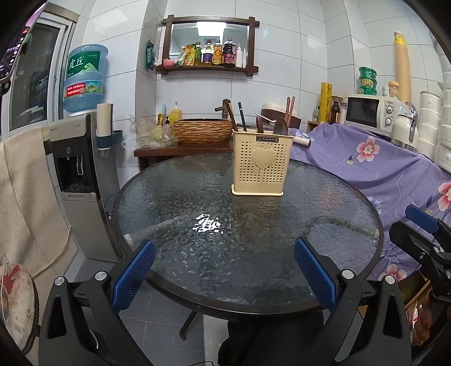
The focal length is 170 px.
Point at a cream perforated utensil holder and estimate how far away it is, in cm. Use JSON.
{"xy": [261, 164], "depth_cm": 39.5}
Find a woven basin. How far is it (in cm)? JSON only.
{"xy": [203, 131], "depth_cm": 90.2}
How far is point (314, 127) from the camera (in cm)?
129.1
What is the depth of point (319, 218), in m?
0.34
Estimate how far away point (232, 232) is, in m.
0.30
